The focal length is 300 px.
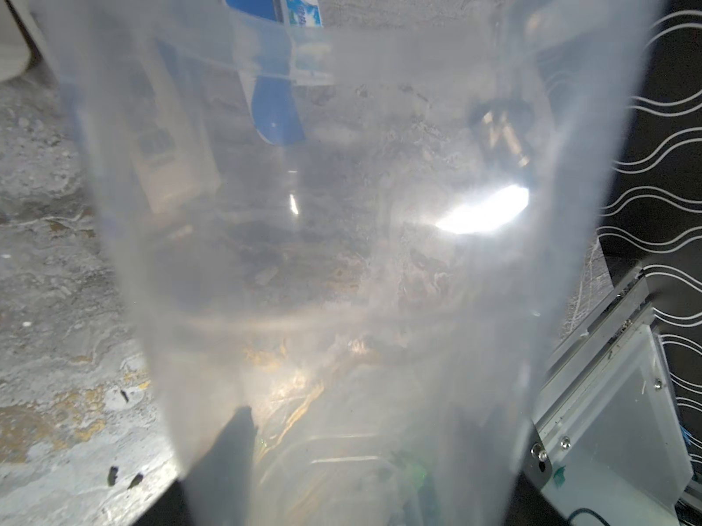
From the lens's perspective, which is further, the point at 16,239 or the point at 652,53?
the point at 652,53

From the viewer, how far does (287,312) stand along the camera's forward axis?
7.21 inches

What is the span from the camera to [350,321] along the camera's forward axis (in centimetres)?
19.4

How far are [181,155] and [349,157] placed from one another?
0.316 ft

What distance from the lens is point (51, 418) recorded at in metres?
0.15

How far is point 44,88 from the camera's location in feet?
0.46

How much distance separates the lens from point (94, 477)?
155mm

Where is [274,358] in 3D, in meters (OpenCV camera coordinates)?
(-0.047, 0.054, 0.182)

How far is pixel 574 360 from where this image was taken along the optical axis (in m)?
0.28

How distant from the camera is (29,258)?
0.469 ft

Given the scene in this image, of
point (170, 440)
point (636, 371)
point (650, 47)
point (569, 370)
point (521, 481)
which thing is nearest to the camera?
point (521, 481)

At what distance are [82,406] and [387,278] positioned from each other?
0.581 ft

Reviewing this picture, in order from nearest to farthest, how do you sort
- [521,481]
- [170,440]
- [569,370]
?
[521,481]
[170,440]
[569,370]

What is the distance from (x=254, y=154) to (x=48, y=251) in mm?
109

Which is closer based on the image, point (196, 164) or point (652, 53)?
point (196, 164)

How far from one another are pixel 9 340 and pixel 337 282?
6.36 inches

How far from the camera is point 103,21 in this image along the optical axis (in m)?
0.14

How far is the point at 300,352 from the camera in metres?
0.19

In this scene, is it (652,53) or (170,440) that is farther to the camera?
(652,53)

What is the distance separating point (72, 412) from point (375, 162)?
0.21m

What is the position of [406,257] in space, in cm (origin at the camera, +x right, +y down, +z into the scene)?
(3.8, -0.4, 20.3)

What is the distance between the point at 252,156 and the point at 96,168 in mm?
76

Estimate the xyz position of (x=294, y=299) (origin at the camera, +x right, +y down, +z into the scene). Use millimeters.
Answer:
(-35, 21, 184)
